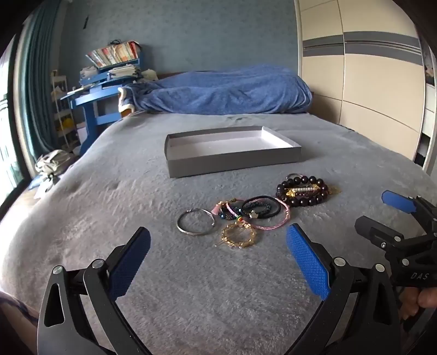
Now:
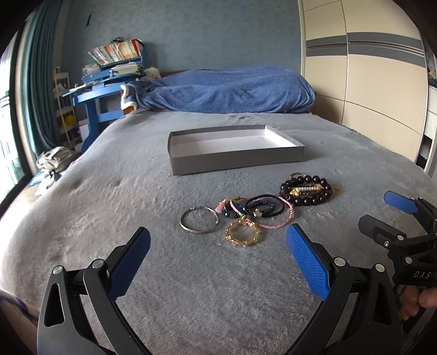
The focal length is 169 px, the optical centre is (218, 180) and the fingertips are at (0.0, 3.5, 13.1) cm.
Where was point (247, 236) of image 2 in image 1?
[243, 237]
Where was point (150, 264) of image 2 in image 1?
[147, 266]
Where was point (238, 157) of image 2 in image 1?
[235, 158]
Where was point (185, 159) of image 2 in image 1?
[182, 161]
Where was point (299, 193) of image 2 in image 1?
[295, 194]
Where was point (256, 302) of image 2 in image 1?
[252, 303]
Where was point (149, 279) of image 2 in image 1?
[147, 281]
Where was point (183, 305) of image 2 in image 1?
[180, 306]
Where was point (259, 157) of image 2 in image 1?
[256, 158]
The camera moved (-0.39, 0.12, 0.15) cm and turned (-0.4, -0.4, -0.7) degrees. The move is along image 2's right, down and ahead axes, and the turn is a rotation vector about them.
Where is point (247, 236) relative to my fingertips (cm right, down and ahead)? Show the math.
Match in image 1: (243, 237)
Lens distortion: small
Without the rotation = (243, 237) rotated by (0.4, 0.4, 0.7) degrees = (243, 236)
Shift in x = 243 - 247 = -4 px, too small to triangulate
Estimated depth ~ 18.2 cm
Right of the camera ~ 3.2 cm
Down from the camera ~ 6.3 cm
Offset = (right, down, depth) - fingertips = (3.2, 6.3, 18.2) - (0.0, 3.5, 13.1) = (3.2, 2.8, 5.1) cm
Would the fingertips close on that exact spot? no
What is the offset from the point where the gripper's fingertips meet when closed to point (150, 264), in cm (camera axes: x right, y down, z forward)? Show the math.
Match in image 1: (147, 266)
Lens distortion: too large to triangulate
Estimated depth ~ 14.5 cm
Right of the camera ~ -6.9 cm
Down from the camera ~ 8.4 cm
Offset = (right, down, depth) - fingertips = (-6.9, 8.4, 14.5) - (0.0, 3.5, 13.1) = (-6.9, 4.9, 1.4) cm
Would the fingertips close on that exact spot? no
